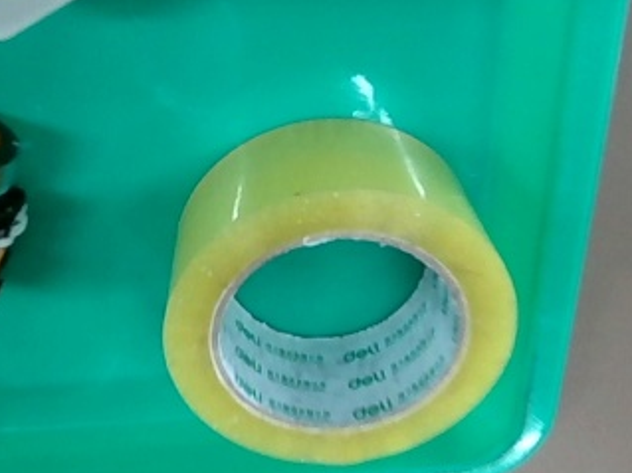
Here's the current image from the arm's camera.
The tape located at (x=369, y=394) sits 27 cm from the camera.
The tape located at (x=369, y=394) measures 11 cm across.
